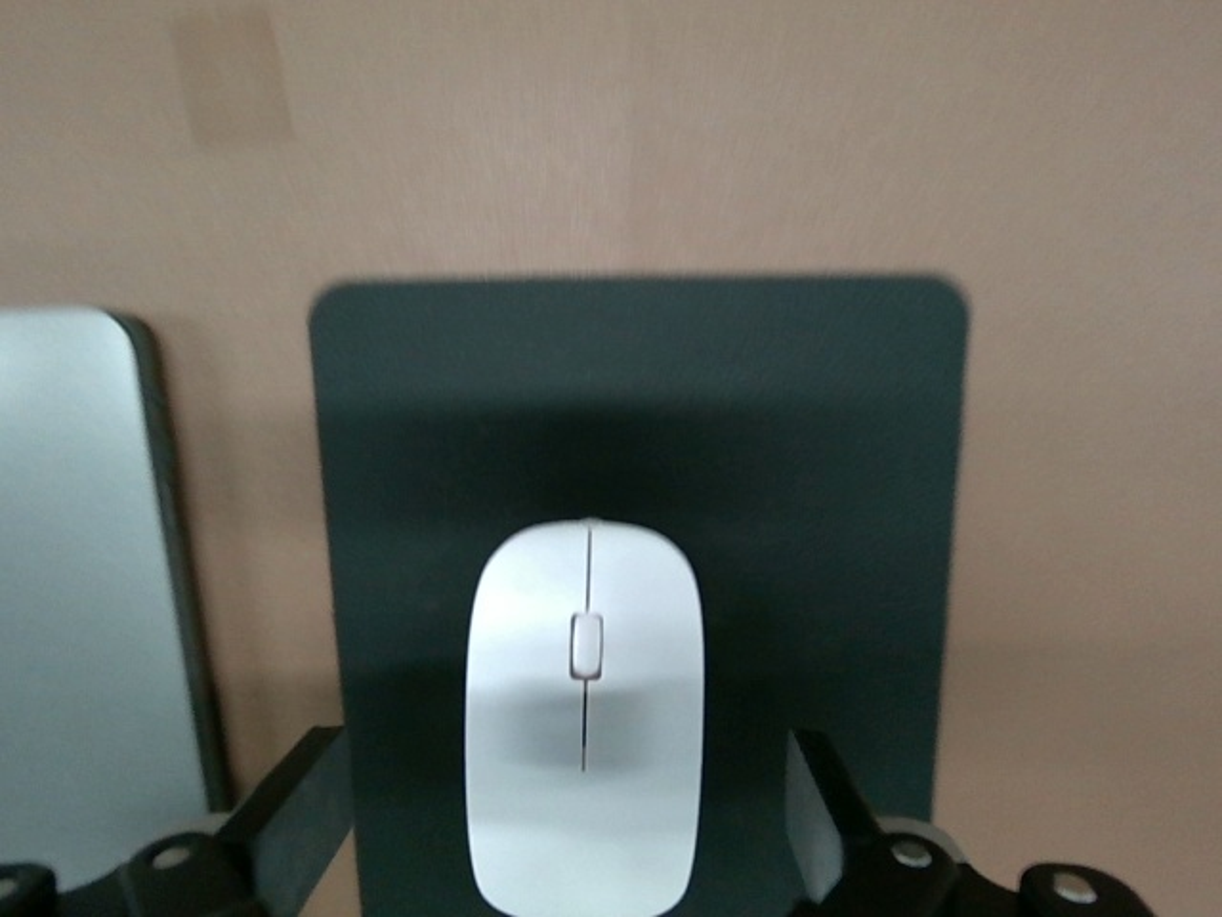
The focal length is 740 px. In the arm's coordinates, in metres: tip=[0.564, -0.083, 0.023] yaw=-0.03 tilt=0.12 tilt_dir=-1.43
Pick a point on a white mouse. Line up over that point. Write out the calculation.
White mouse: at (587, 639)
Where the gripper would land: (574, 688)
Offset right in the picture ≈ 0.004 m
Offset up in the picture ≈ 0.013 m
Picture right, in the arm's axes = (cos(yaw), sin(yaw)) = (cos(-0.03), sin(-0.03)) = (1.000, -0.030)
Picture up, in the arm's axes = (-sin(yaw), cos(yaw)) = (0.030, 1.000)
Move = offset right * picture right + offset up * picture up = 0.004 * (1.000, -0.030) + 0.013 * (0.030, 1.000) = (0.004, 0.013) m
Target = tip + move = (0.564, -0.083) + (0.004, 0.013) = (0.568, -0.070) m
Length of the move = sqrt(0.004^2 + 0.013^2) = 0.014 m
Lined up before moving (within 0.02 m)? 0.014 < 0.02, so yes
